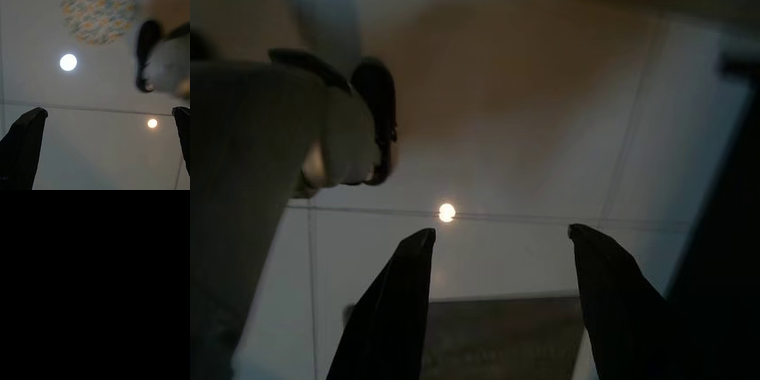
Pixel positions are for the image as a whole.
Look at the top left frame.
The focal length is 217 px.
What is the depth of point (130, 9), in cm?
59.2
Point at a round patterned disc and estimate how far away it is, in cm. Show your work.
Location: (99, 7)
Edge pixels: (61, 6), (135, 6)
Span in the image = 135 - 61 = 74 px
True span ≈ 20.0 cm
Distance from the camera = focal length * true span / span in the image = 217 * 20.0 / 74 = 58.6 cm
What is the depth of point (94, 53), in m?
0.62
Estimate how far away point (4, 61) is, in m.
0.64
